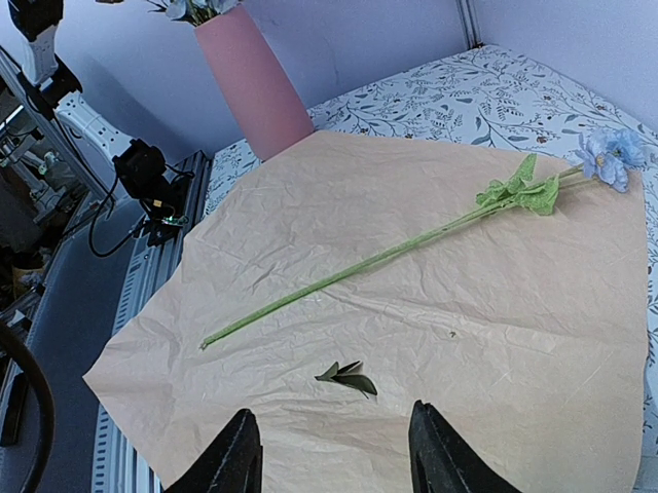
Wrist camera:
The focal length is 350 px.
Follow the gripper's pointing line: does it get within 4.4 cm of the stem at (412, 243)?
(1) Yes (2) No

(2) No

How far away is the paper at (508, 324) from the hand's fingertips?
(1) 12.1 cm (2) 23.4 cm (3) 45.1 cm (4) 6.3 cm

(2) 23.4 cm

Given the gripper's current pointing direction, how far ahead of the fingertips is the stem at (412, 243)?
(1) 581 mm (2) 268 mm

(2) 268 mm

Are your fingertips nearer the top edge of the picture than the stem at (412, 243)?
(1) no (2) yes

(1) no

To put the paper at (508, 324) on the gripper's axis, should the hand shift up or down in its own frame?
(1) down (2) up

(1) down

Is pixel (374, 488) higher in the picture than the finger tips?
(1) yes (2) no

(2) no

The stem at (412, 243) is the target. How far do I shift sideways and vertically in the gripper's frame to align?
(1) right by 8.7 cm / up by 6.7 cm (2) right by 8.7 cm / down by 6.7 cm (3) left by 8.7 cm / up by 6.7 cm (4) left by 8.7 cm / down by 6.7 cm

(2) right by 8.7 cm / down by 6.7 cm

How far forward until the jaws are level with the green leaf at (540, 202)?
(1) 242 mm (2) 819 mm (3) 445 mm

(1) 242 mm

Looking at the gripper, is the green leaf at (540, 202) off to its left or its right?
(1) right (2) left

(1) right

